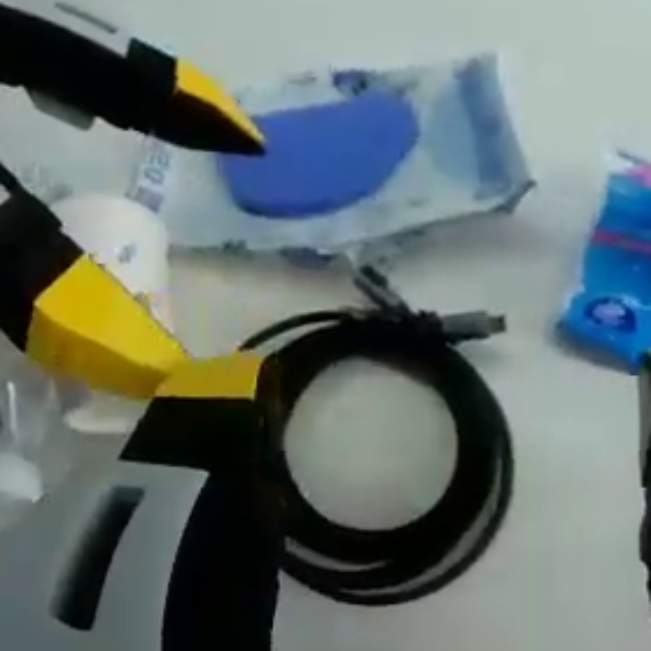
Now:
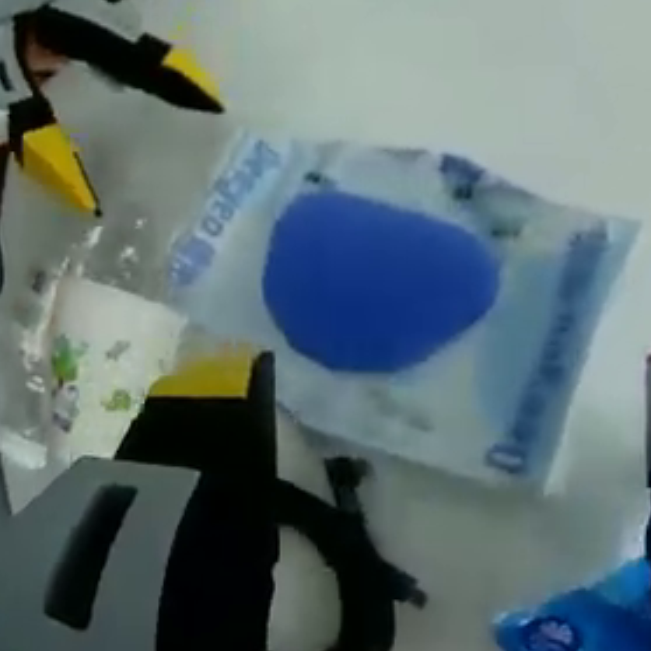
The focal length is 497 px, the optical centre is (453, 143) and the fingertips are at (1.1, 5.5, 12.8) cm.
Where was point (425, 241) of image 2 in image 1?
[351, 113]
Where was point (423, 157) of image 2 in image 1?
[318, 81]
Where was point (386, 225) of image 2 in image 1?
[315, 115]
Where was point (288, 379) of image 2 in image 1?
[291, 231]
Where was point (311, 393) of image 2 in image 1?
[314, 232]
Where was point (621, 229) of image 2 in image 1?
[486, 56]
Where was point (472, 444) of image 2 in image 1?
[461, 196]
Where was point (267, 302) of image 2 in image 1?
[240, 204]
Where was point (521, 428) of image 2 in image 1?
[489, 169]
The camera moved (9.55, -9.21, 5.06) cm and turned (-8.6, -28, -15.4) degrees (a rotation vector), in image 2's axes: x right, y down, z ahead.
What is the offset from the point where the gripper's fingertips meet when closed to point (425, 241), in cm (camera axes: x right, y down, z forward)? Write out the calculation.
In image 1: (351, 113)
Lens distortion: small
Without the rotation = (351, 113) rotated by (8.6, 28, 15.4) degrees = (620, 41)
Shift in y = 41 − 241 = -200 px
Pixels from centre = 41 − 143 = -102 px
Depth = (focal length × move down − pixels from centre × move ahead) / shift = (497 × (-9.21) − (-102) × 5.06) / (-200) = (-4577.37 − (-516.12)) / (-200) = -4061.25 / (-200) = 20.3 cm
Right of the camera = (x − centre x) × depth / focal length = (425 − 453) × 20.3 / 497 = -1.1 cm
Down from the camera = (y − centre y) × depth / focal length = (241 − 143) × 20.3 / 497 = 4.0 cm
Offset = (right, down, depth) − fingertips = (-1.1, 4.0, 20.3) − (1.1, 5.5, 12.8) = (-2.2, -1.5, 7.5) cm
Would closing now pinch that exact spot? no
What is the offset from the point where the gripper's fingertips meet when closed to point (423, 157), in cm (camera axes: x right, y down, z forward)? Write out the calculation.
In image 1: (318, 81)
Lens distortion: small
Without the rotation = (318, 81) rotated by (8.6, 28, 15.4) degrees = (596, 1)
Shift in x = 596 − 423 = 173 px
Pixels from centre = 596 − 453 = 143 px
Depth = (focal length × move right − pixels from centre × move ahead) / shift = (497 × 9.55 − 143 × 5.06) / 173 = (4746.35 − 723.58) / 173 = 4022.77 / 173 = 23.3 cm
Right of the camera = (x − centre x) × depth / focal length = (423 − 453) × 23.3 / 497 = -1.4 cm
Down from the camera = (y − centre y) × depth / focal length = (157 − 143) × 23.3 / 497 = 0.7 cm
Offset = (right, down, depth) − fingertips = (-1.4, 0.7, 23.3) − (1.1, 5.5, 12.8) = (-2.5, -4.8, 10.5) cm
Would closing now pinch that exact spot? no
